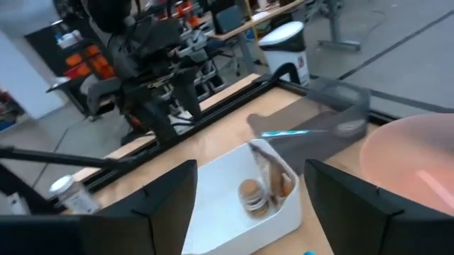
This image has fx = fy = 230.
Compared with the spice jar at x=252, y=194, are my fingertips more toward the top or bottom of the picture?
top
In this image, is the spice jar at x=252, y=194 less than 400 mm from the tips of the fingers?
yes
